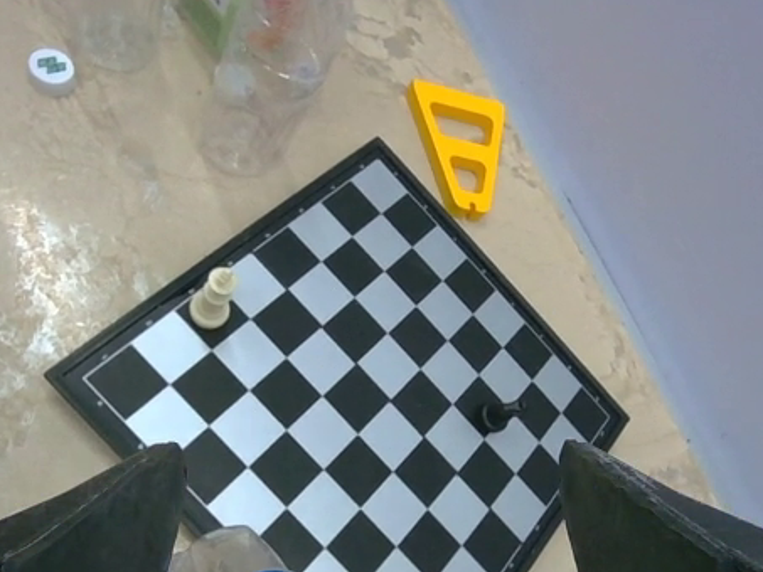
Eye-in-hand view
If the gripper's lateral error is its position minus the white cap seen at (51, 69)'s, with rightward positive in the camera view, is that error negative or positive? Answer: positive
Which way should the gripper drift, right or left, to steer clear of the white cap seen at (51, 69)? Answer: right
